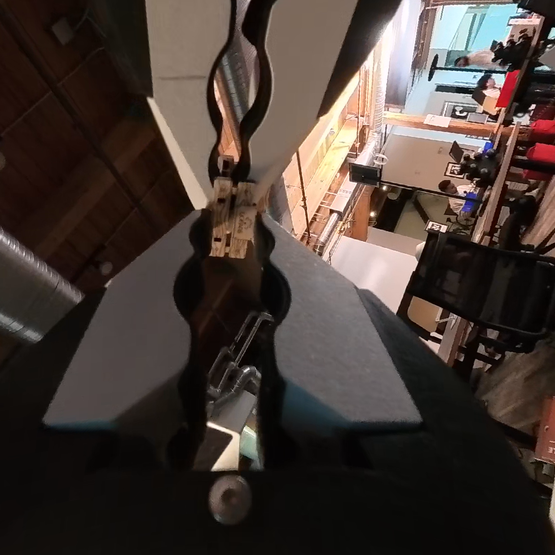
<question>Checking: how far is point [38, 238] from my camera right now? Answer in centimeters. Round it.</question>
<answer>229</answer>
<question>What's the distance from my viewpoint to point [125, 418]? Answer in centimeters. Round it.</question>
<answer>6</answer>
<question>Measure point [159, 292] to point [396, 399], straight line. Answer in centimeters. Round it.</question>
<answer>6</answer>
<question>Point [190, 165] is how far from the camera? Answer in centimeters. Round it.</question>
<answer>13</answer>
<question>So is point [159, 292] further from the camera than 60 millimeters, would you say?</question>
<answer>yes</answer>
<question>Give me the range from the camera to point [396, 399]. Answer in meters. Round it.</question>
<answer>0.07</answer>
